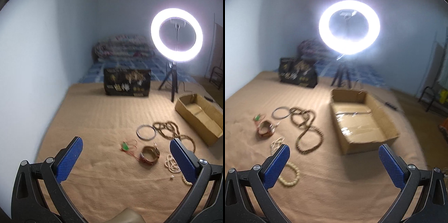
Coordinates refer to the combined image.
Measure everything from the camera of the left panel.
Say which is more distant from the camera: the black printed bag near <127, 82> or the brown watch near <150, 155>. black printed bag
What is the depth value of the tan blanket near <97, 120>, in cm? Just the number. 41.3
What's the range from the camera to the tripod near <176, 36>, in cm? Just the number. 36.0
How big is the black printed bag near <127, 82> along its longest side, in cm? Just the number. 23.3
